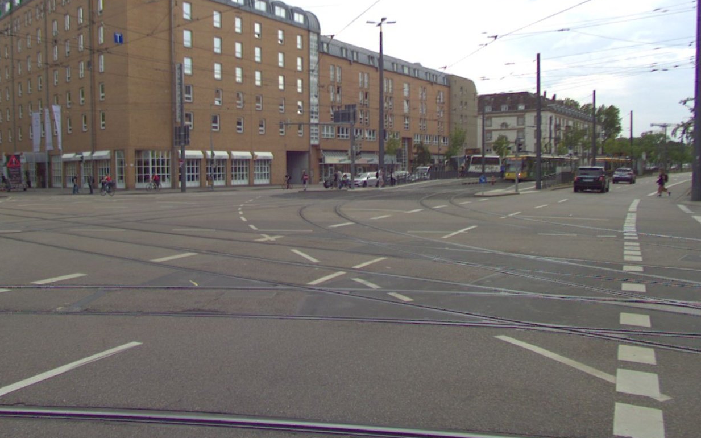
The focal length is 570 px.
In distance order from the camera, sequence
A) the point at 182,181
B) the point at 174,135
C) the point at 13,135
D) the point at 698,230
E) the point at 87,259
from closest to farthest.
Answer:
1. the point at 87,259
2. the point at 698,230
3. the point at 174,135
4. the point at 182,181
5. the point at 13,135

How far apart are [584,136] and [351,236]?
49.3 m

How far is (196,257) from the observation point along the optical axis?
36.6ft

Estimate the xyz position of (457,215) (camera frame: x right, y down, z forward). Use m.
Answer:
(4.07, -0.16, 22.78)

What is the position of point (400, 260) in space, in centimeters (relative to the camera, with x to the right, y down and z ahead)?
(89, 73, 1074)

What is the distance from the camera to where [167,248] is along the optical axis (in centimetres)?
1263

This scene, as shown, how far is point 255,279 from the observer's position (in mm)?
8765

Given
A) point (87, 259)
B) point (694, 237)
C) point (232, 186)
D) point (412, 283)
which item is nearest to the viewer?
point (412, 283)

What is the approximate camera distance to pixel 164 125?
177 ft

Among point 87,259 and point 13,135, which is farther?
point 13,135

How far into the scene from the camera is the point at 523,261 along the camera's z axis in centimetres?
1074

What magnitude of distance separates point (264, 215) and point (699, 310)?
1763cm

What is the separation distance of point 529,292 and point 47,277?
7278 mm

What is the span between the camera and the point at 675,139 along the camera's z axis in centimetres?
3955

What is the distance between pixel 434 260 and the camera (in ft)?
35.2

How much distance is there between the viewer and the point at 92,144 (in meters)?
54.8

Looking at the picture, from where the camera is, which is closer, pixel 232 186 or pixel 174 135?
pixel 174 135

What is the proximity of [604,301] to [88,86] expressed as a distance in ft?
189

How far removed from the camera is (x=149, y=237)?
1504cm

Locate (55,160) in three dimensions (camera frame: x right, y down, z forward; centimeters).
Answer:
(-3413, -646, 6150)

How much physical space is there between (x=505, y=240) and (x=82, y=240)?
10799mm

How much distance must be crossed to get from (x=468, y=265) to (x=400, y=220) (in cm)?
990

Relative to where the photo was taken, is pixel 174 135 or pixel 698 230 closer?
pixel 698 230
